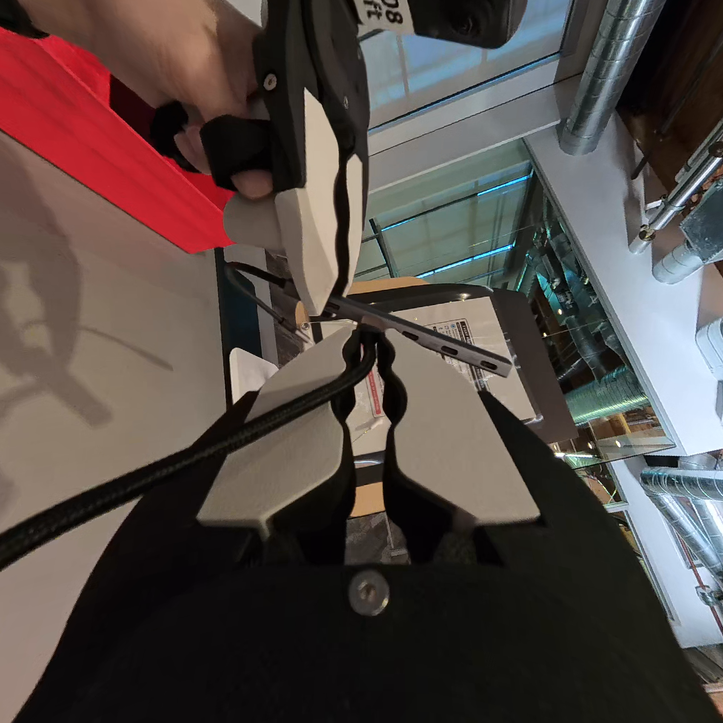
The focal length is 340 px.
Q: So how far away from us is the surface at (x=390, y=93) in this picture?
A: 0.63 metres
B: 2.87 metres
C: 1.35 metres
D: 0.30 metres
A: B: 2.87 metres
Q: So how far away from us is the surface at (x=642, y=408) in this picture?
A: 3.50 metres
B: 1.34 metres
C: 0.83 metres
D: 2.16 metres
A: A: 3.50 metres
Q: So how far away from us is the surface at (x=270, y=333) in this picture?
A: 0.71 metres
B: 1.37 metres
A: A: 0.71 metres
